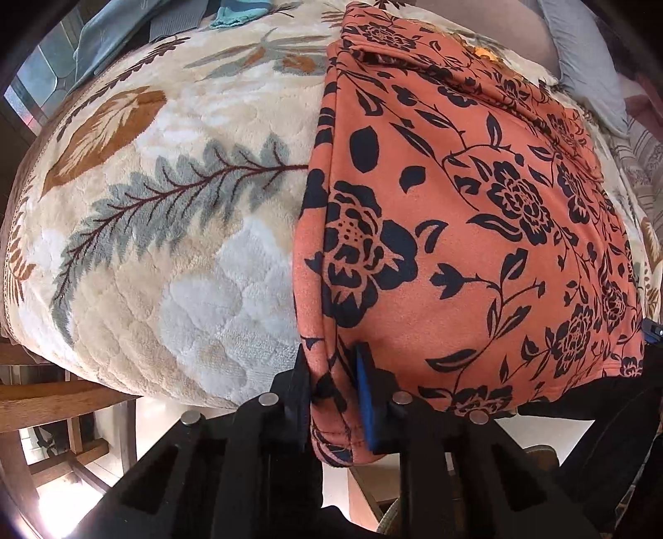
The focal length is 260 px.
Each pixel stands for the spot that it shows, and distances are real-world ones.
Measured point to point, pixel (346, 305) and pixel (342, 350) are 0.021 m apart.
The depth offset of pixel (272, 91) relative to pixel (346, 305) is 0.028 m.
The distance between the lens and pixel (252, 121) is 0.138 m.
Pixel (377, 307) has a depth from the camera of 0.122 m.
Relative to the camera, pixel (113, 246) sits at a depth of 0.115 m.
From the lens, pixel (456, 322) is about 0.126 m away.
Pixel (342, 350) lies at roughly 0.110 m from the camera.
